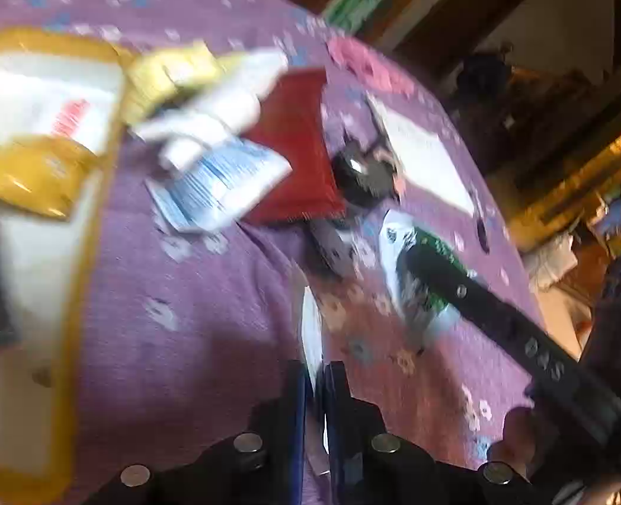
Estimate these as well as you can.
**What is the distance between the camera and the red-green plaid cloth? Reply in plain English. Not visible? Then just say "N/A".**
N/A

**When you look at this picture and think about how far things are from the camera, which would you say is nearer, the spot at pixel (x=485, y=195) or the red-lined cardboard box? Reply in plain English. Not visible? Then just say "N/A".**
N/A

